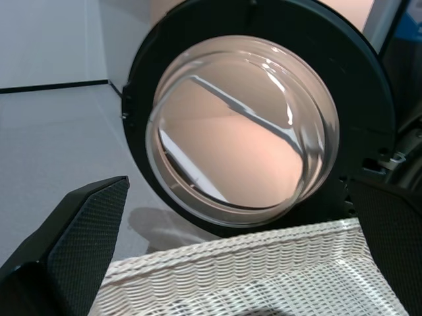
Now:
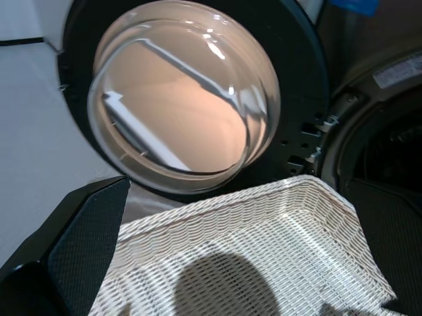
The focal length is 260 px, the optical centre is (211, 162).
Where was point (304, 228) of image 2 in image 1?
[365, 280]
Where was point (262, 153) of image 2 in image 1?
[316, 190]
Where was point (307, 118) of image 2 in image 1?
[370, 153]
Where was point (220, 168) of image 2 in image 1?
[270, 203]
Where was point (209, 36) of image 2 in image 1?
[269, 67]
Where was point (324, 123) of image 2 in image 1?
[390, 160]
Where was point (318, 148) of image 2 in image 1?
hidden
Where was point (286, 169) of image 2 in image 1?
[343, 209]
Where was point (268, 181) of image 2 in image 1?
[323, 220]
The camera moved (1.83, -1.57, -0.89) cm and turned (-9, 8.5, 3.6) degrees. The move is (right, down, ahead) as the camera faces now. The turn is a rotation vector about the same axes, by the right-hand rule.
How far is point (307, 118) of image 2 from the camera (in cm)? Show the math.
In image 1: (370, 153)
Lens distortion: small
With the camera's turn undone = (370, 153) rotated by (9, -8.5, -3.6) degrees = (322, 105)
Disparity in x = 322 - 307 = 15 px
Pixels from centre = 322 - 211 = 111 px
Depth = (focal length × move right - pixels from centre × move ahead) / disparity = (260 × 1.83 - 111 × (-0.89)) / 15 = (475.8 - (-98.79)) / 15 = 574.59 / 15 = 38.3 cm
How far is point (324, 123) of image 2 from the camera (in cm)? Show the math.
In image 1: (390, 160)
Lens distortion: small
With the camera's turn undone = (390, 160) rotated by (9, -8.5, -3.6) degrees = (339, 111)
Disparity in x = 339 - 324 = 15 px
Pixels from centre = 339 - 211 = 128 px
Depth = (focal length × move right - pixels from centre × move ahead) / disparity = (260 × 1.83 - 128 × (-0.89)) / 15 = (475.8 - (-113.92)) / 15 = 589.72 / 15 = 39.3 cm
